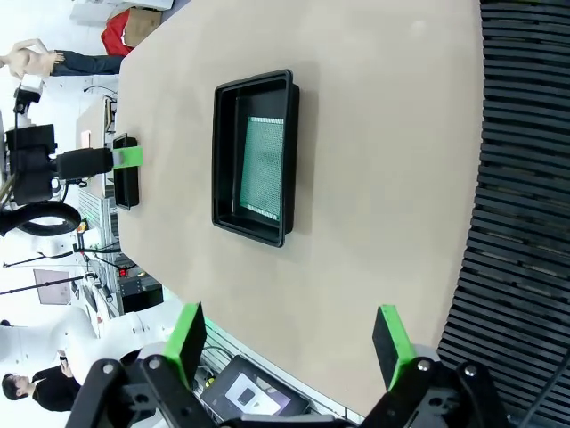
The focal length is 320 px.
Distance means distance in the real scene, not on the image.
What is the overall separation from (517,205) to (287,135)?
0.227 m

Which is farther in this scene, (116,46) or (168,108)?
(116,46)

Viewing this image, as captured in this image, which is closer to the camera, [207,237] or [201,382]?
[207,237]

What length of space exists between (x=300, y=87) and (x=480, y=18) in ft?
0.680

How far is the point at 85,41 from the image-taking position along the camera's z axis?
104.21 inches

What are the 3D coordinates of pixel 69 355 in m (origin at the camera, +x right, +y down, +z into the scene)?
(-0.559, 0.342, 0.637)

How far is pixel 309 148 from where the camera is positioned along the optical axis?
0.338 meters

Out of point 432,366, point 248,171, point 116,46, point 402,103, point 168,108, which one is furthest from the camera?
point 116,46

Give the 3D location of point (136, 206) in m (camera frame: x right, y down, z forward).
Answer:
(-0.379, -0.043, 0.752)

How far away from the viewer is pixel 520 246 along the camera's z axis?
0.180 meters

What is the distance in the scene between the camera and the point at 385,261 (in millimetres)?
289

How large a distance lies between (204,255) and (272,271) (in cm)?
16.8

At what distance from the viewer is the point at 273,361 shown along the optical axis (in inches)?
16.84

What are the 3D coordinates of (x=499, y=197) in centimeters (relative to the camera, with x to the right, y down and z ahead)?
(15.1, -1.8, 18.9)

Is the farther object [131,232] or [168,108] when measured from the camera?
[131,232]

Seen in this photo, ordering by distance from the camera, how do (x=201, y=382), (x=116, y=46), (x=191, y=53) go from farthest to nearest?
(x=116, y=46)
(x=201, y=382)
(x=191, y=53)

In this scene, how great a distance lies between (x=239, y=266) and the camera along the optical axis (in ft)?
1.500

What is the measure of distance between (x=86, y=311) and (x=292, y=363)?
105.97 inches

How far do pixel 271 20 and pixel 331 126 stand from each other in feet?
0.587

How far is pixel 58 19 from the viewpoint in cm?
229.9

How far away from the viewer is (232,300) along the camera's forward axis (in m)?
0.483

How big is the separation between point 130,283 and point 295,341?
1854mm

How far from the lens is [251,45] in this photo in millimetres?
383
